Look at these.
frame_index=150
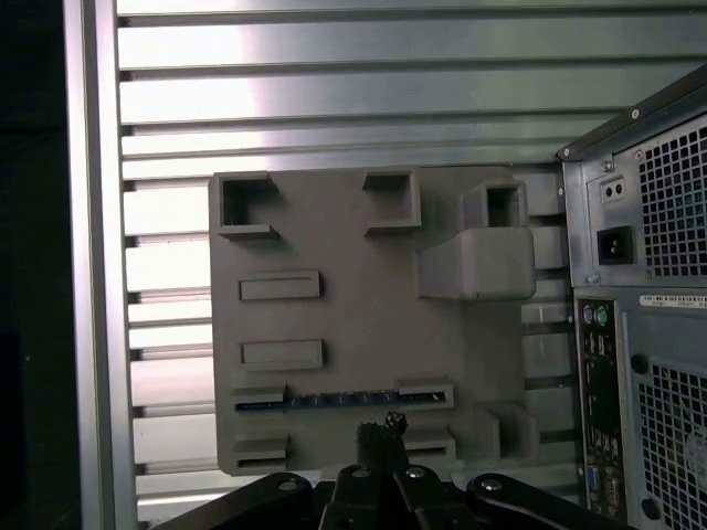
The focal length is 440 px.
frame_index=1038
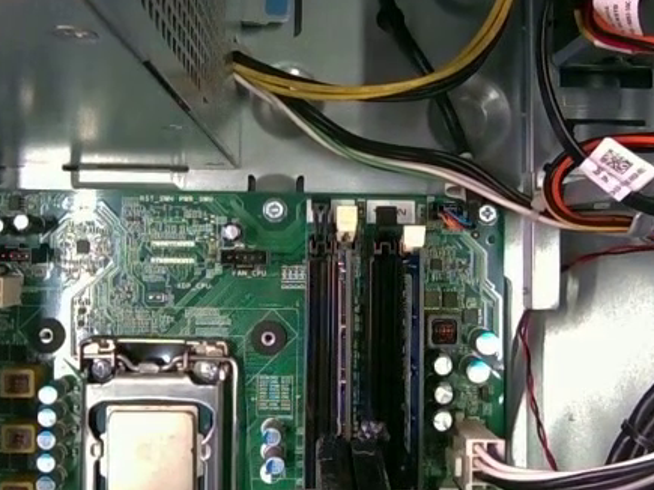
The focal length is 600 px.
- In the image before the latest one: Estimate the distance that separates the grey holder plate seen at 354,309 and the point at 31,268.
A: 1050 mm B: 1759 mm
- A
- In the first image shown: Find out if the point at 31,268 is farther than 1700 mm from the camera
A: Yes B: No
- B
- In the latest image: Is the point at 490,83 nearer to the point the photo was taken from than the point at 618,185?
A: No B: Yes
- A
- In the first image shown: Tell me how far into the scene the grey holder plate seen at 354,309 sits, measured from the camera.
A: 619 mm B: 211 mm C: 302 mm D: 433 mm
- C
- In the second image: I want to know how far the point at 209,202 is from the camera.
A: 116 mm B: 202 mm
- B
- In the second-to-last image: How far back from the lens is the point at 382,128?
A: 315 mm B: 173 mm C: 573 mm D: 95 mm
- A
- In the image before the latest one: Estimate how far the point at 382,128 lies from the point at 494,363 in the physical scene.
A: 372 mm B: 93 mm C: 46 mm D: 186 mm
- D
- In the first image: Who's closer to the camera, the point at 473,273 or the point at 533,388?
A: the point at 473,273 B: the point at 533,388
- A
